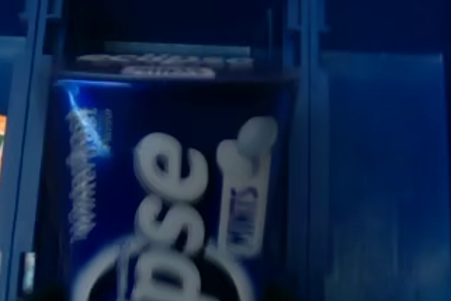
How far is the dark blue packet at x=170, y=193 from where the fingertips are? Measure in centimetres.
3.9
